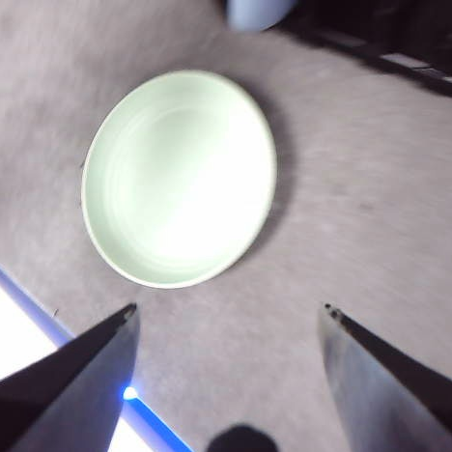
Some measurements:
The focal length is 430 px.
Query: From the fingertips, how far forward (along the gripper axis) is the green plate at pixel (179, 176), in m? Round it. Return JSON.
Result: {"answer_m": 0.29}
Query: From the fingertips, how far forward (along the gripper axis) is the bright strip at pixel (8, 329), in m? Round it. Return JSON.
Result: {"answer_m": 0.29}
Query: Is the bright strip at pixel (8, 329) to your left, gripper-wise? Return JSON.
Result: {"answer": true}
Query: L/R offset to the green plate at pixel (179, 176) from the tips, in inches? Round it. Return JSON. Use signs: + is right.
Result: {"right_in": -2}
